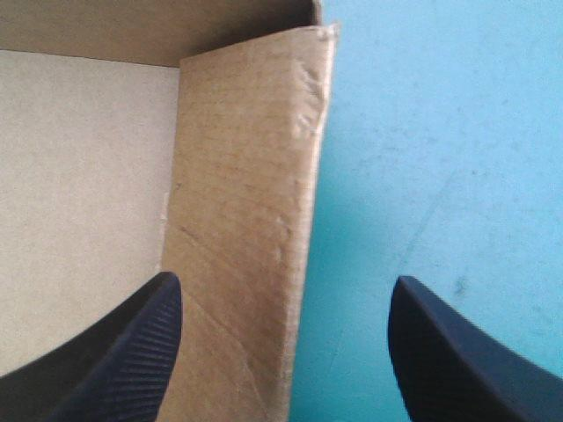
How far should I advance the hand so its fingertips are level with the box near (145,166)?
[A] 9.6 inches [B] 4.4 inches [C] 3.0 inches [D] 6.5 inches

[B] 4.4 inches

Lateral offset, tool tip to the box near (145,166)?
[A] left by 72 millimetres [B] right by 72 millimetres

[A] left by 72 millimetres

